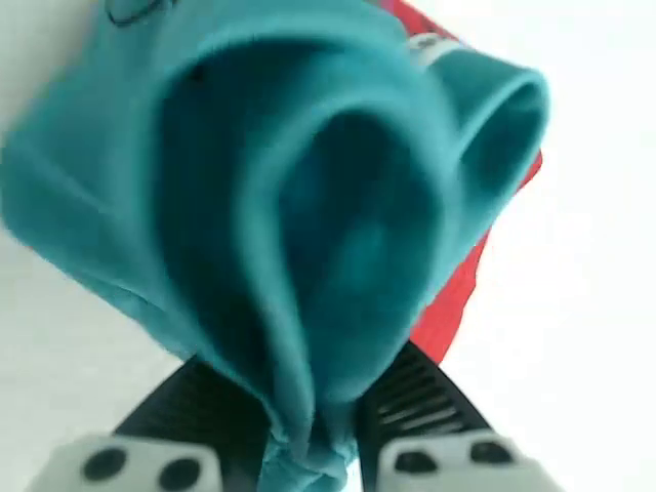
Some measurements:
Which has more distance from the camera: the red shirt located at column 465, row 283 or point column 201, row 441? the red shirt located at column 465, row 283
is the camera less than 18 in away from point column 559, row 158 yep
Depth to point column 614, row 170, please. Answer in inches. 9.7 in
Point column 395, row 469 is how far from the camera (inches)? 2.9 in
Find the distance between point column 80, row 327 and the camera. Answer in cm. 18.3 cm
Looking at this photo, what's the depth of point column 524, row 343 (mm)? 240 mm
